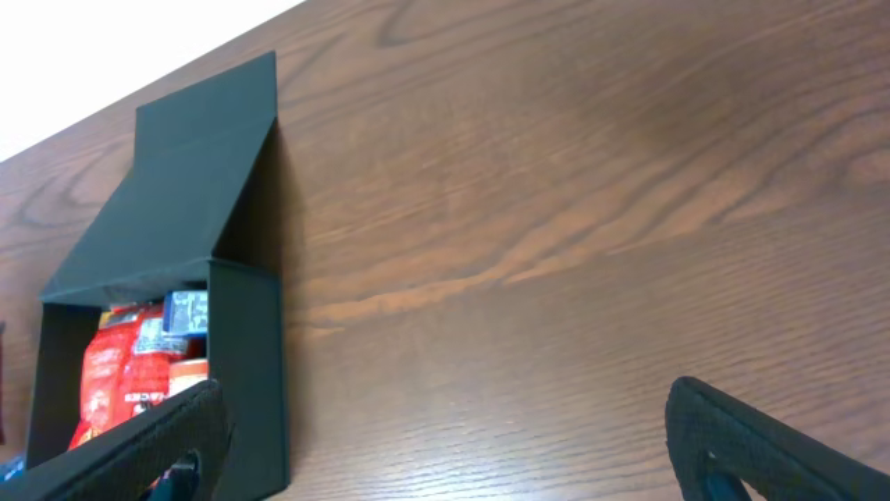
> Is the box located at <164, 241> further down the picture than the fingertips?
No.
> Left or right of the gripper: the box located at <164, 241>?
Left.
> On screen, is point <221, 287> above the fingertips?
Yes.
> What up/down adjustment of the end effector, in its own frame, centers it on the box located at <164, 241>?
Down: 8.1 cm.
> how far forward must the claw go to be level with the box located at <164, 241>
27.4 cm.
